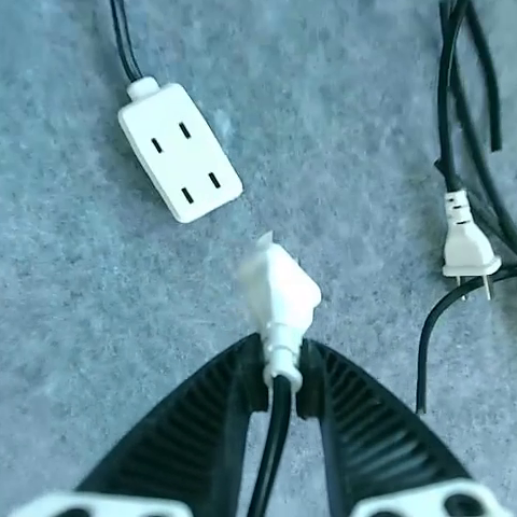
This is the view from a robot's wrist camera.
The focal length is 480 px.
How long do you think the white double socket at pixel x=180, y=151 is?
approximately 5.5 cm

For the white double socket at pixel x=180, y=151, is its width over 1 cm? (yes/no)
yes

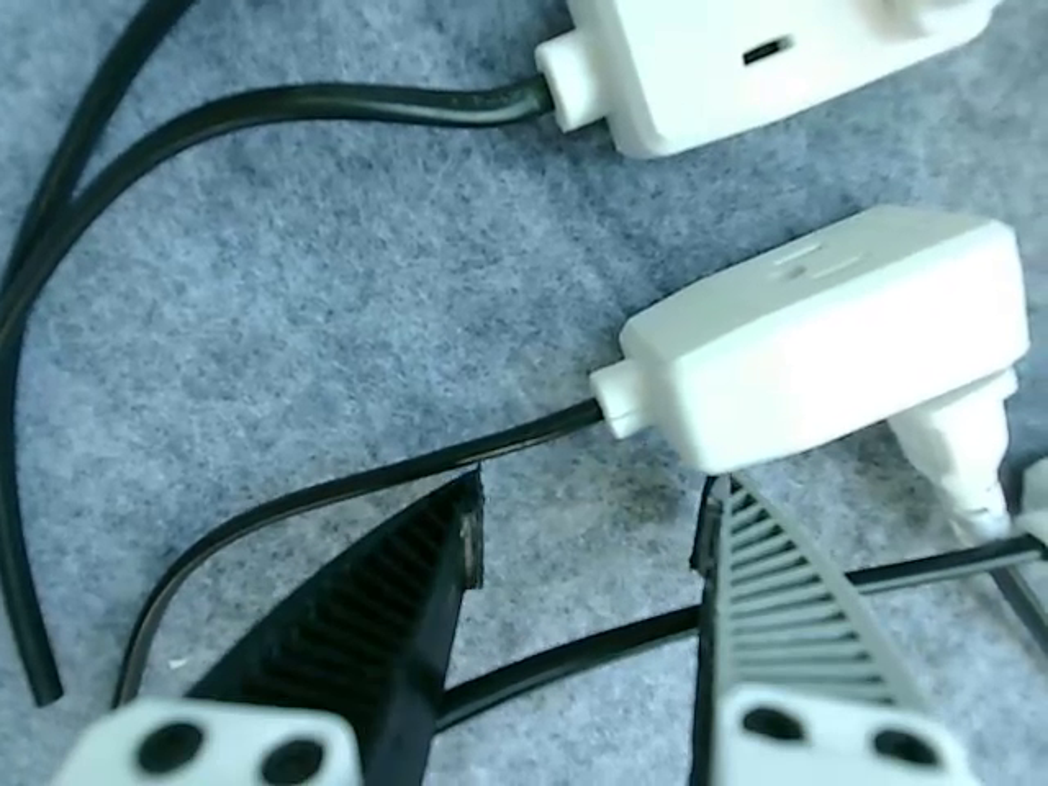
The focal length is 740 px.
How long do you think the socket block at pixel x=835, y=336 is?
approximately 5.6 cm

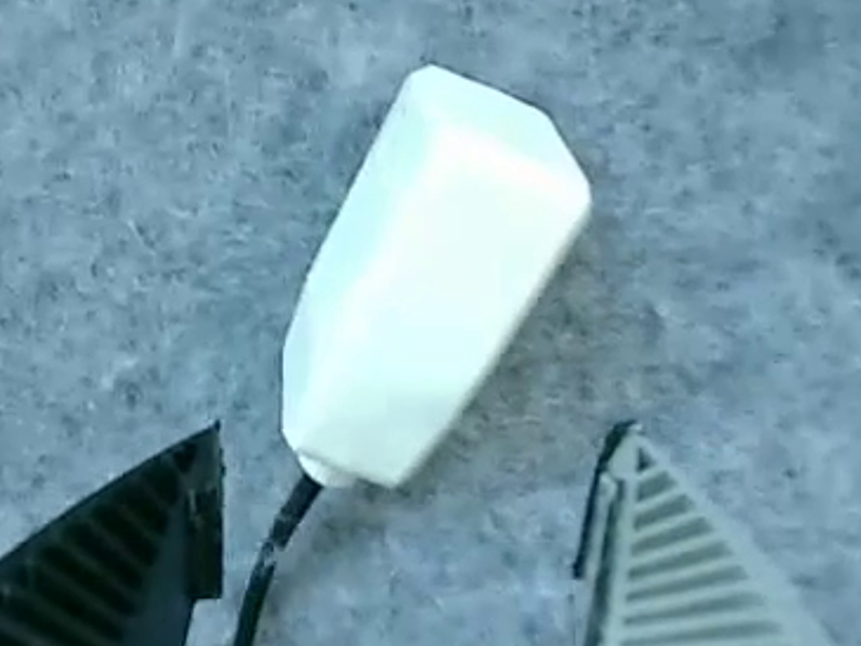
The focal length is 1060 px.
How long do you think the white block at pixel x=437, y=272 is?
approximately 5.9 cm

